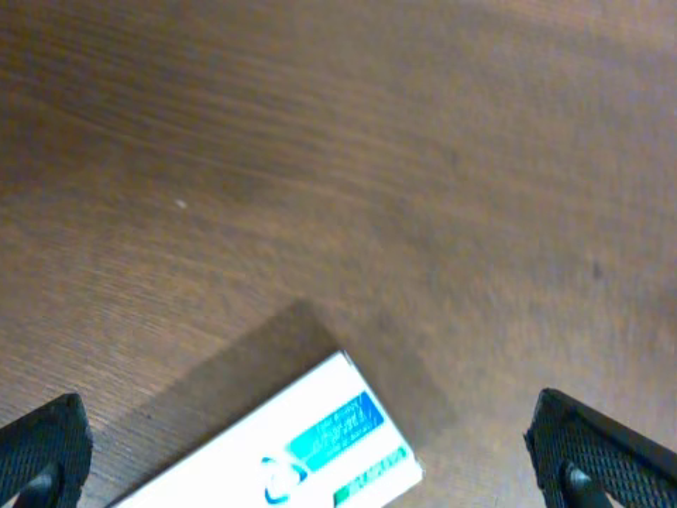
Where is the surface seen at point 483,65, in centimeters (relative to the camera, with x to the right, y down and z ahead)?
(6.5, -8.6, 21.1)

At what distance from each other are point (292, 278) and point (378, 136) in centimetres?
7.4

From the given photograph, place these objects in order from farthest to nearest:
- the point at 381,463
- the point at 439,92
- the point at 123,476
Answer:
the point at 439,92, the point at 123,476, the point at 381,463

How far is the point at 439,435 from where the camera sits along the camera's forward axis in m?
0.189

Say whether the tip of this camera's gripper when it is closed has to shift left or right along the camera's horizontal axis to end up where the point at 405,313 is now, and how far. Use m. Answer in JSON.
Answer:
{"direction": "right", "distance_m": 0.034}

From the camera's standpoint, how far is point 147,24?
0.699 feet

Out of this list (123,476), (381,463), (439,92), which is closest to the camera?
(381,463)

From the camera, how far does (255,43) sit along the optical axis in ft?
0.696

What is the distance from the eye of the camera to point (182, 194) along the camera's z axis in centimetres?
20.2

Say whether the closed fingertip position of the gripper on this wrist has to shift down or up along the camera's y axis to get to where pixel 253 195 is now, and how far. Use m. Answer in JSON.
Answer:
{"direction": "up", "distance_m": 0.060}

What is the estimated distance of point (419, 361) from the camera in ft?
0.633

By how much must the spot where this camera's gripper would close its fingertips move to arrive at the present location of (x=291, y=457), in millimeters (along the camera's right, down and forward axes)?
(-11, 39, 69)

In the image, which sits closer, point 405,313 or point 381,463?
point 381,463

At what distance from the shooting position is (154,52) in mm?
211

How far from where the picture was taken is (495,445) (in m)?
0.189

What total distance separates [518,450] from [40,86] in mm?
268

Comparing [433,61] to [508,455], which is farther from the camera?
[433,61]

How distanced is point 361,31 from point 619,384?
0.190 m

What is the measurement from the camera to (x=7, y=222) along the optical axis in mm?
200

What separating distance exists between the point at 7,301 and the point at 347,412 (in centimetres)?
15.8

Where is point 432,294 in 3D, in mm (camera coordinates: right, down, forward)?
(39, 17, 197)

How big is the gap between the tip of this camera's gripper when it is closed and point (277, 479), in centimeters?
8.4

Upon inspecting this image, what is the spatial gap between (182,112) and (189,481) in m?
0.156

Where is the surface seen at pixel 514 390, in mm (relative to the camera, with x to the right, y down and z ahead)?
(72, 56, 192)

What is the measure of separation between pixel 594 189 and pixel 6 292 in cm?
26.3

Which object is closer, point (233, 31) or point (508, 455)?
point (508, 455)

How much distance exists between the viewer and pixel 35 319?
0.636 feet
